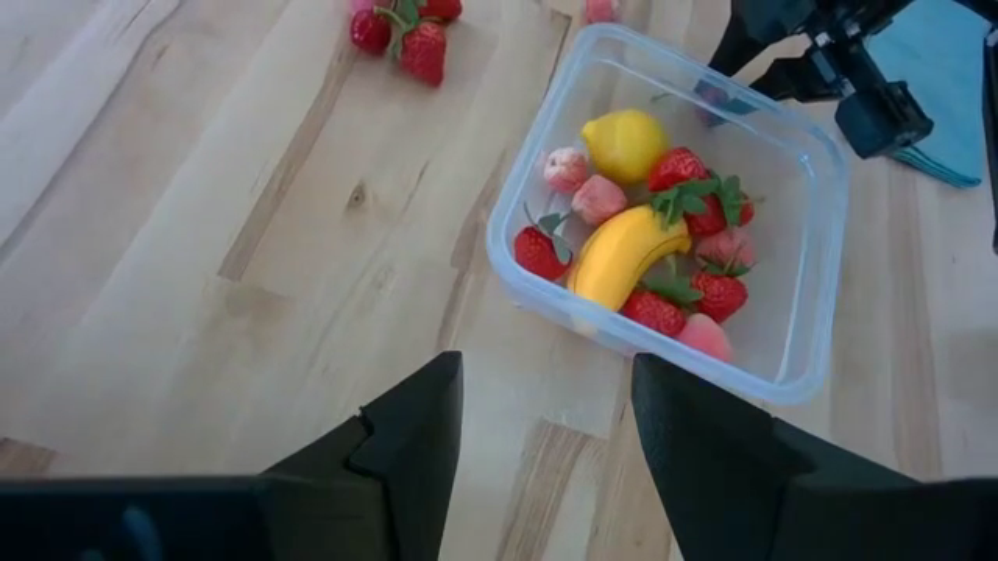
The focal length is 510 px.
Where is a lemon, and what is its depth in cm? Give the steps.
Pixel: (624, 144)
Opposite edges: (592, 160), (665, 133)
Apparent span = sqrt((665 - 592)**2 + (160 - 133)**2) = 78 px
Real span ~ 4.7 cm
Depth = focal length * real span / apparent span = 510 * 4.7 / 78 = 30.7 cm
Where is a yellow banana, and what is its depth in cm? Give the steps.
Pixel: (624, 257)
Opposite edges: (601, 225), (643, 274)
Apparent span = sqrt((643 - 601)**2 + (274 - 225)**2) = 65 px
Real span ~ 3.6 cm
Depth = focal length * real span / apparent span = 510 * 3.6 / 65 = 28.2 cm
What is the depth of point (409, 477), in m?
0.066
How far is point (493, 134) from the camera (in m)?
0.318
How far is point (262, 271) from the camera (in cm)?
25.9
